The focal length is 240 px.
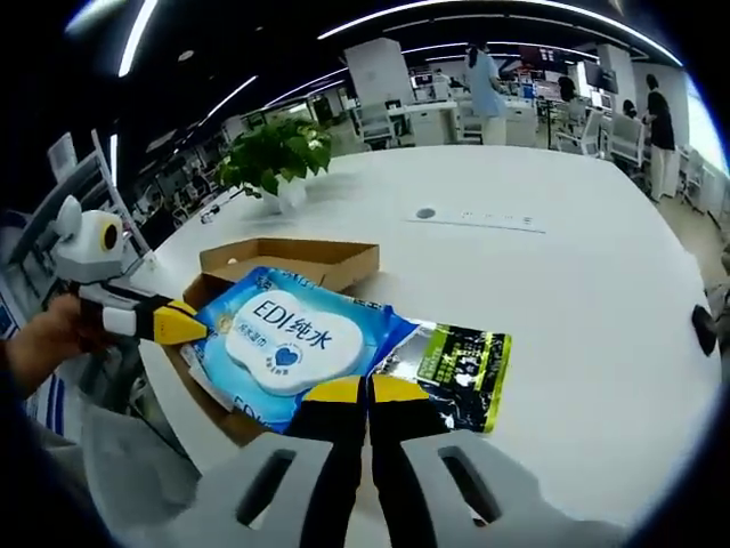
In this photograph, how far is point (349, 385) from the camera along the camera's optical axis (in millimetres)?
97

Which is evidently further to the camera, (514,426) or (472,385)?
(472,385)

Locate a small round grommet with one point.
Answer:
[424, 212]

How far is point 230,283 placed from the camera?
32.6cm

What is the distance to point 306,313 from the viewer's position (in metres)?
0.167

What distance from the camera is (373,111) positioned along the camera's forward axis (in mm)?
2823

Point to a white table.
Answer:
(593, 297)

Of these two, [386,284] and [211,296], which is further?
[211,296]

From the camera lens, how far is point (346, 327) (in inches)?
5.98

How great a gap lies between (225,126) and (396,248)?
22.021 feet

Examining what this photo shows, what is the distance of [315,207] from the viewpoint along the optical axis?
0.679 m

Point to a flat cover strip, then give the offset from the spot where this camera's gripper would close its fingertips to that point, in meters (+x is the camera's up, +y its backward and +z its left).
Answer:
(496,219), offset (0.151, -0.279, -0.239)

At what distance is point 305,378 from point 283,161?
62.3 cm

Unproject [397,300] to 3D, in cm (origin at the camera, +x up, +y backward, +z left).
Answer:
(-4.4, -33.2, -4.4)

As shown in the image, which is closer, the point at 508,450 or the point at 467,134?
the point at 508,450

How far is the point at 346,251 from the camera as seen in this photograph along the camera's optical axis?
1.268ft

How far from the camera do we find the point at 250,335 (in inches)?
6.05

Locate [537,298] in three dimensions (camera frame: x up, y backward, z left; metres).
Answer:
(-0.039, -0.259, -0.228)

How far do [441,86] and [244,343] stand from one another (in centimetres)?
565.7

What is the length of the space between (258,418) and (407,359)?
184mm
